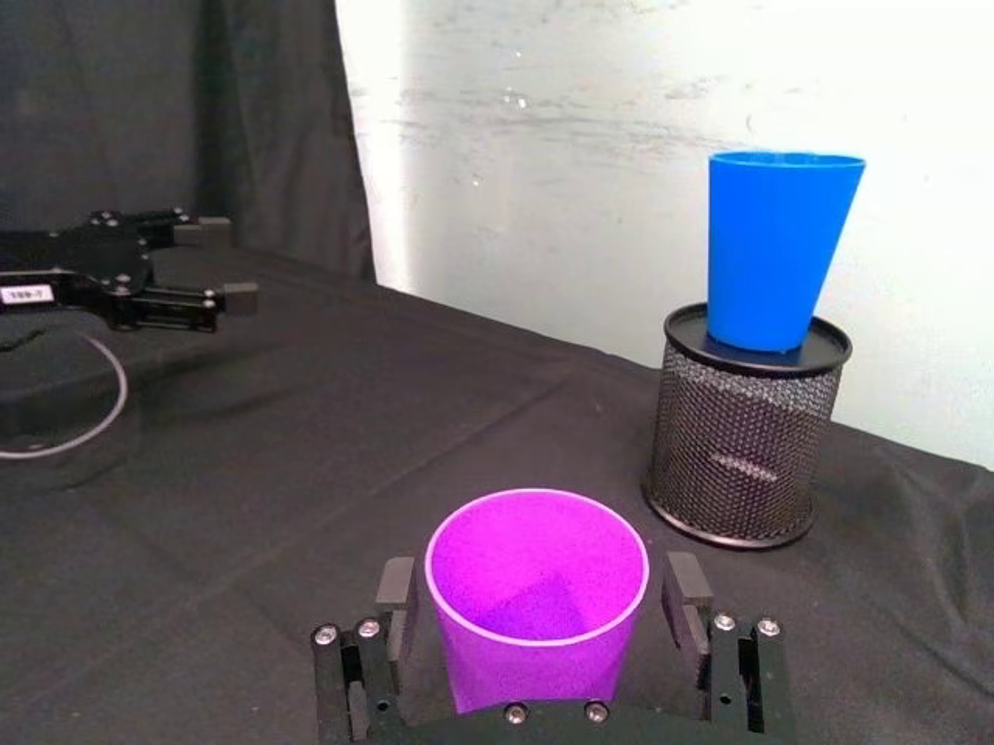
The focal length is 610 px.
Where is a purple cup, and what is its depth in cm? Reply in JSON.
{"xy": [536, 573], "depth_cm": 21.1}
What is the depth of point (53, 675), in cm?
22.8
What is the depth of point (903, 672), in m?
0.231
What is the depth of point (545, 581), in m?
0.212
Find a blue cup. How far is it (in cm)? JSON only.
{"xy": [778, 202], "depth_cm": 24.3}
